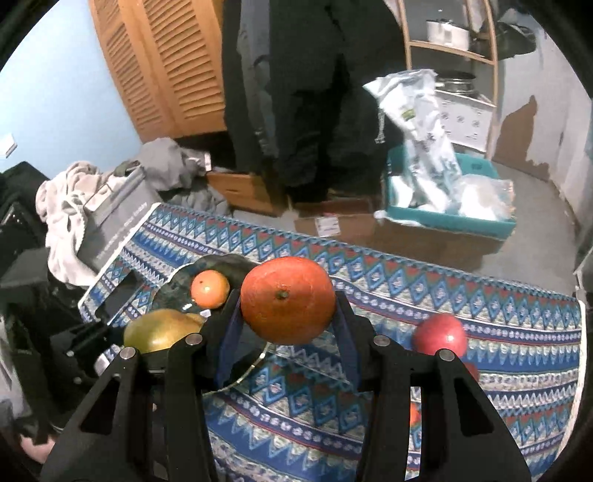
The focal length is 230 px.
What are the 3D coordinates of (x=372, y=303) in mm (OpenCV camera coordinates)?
(125, 92, 308)

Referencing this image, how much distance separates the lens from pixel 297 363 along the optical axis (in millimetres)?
262

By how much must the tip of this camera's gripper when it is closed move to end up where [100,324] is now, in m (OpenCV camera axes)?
(-0.191, 0.050, 0.035)

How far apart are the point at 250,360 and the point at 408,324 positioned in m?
0.222

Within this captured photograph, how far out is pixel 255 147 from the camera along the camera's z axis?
641 mm

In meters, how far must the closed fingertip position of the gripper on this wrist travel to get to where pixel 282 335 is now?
0.035

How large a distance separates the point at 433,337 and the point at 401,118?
41.5 centimetres

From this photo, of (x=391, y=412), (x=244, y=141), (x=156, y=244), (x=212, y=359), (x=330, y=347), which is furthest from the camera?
(x=244, y=141)

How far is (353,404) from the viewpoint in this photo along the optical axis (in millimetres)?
225

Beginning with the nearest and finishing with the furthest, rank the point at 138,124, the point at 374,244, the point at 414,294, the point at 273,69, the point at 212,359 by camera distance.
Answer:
the point at 212,359 → the point at 414,294 → the point at 273,69 → the point at 374,244 → the point at 138,124

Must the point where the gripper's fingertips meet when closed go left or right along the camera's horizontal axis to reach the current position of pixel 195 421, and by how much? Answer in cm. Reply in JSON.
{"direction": "left", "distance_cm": 2.4}

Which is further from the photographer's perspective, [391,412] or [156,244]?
[156,244]

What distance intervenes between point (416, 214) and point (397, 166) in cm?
17.7

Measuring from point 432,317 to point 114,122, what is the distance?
56.05 inches

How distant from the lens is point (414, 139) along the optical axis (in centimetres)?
40.9

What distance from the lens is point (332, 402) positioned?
0.751 ft

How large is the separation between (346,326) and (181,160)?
0.908 m

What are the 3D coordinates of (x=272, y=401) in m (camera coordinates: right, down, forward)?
(-0.018, 0.198, 0.229)

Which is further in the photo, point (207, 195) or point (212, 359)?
point (207, 195)

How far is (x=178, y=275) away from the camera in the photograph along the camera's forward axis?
39.5 cm

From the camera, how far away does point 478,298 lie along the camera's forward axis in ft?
0.831

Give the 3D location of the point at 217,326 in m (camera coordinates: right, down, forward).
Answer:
(-0.028, 0.034, 0.084)

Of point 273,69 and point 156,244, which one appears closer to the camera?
point 273,69

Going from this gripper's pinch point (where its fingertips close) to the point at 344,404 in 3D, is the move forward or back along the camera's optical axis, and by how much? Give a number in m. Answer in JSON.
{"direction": "forward", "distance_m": 0.097}

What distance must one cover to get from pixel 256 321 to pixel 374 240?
27.72 inches

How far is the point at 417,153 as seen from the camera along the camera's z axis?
436 mm

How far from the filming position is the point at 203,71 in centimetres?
57.1
